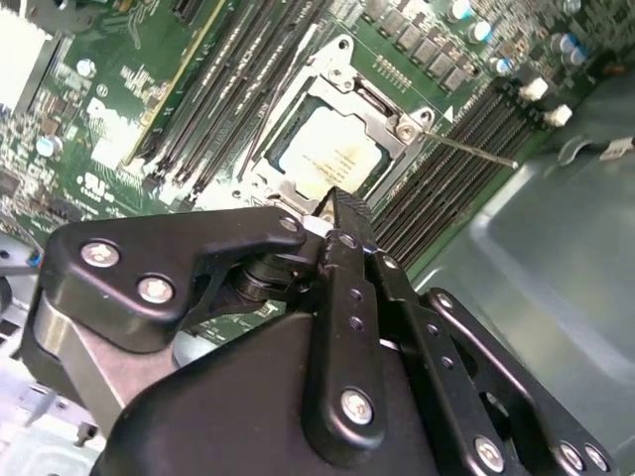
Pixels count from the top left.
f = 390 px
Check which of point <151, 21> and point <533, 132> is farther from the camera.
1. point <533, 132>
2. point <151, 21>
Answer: 1. point <533, 132>
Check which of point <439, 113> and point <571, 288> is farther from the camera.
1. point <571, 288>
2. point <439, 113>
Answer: 2. point <439, 113>
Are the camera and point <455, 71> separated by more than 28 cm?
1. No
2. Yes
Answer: 1. No
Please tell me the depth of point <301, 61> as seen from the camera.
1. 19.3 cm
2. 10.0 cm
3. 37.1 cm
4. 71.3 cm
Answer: 1. 19.3 cm
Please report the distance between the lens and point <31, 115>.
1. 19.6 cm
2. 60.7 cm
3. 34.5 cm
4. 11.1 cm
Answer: 1. 19.6 cm
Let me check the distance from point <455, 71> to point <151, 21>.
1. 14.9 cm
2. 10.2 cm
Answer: 1. 14.9 cm
